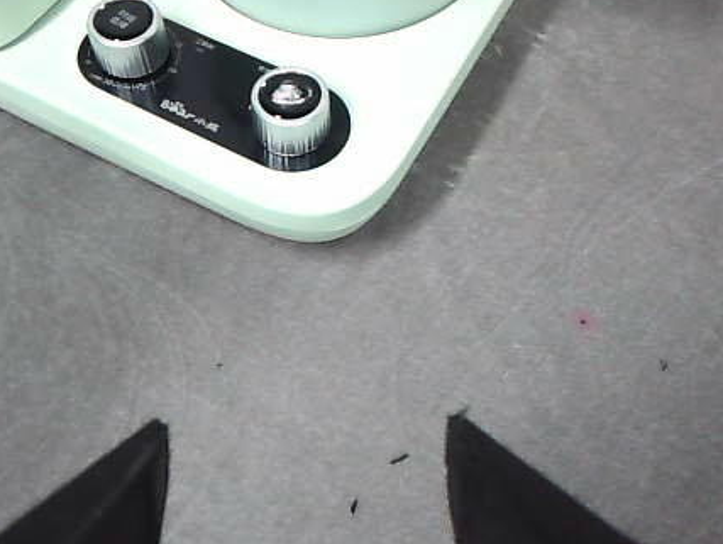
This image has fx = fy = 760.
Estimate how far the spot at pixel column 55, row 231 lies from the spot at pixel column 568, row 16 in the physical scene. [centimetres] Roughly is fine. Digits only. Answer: 31
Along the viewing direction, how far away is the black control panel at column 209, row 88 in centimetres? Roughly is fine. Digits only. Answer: 34
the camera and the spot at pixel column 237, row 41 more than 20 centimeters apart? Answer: yes
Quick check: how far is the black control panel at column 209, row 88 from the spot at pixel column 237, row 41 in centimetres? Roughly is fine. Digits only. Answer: 3
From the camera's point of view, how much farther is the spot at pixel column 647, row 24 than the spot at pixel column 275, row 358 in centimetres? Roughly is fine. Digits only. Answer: 11
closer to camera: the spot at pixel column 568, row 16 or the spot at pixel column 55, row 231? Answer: spot at pixel column 55, row 231
